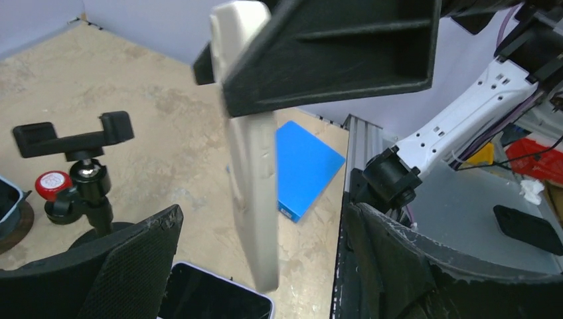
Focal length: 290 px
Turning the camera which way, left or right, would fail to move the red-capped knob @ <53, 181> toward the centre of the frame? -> Right.
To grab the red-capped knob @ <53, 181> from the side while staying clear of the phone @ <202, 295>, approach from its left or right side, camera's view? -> Left.
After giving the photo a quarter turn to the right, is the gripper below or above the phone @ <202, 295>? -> Below.
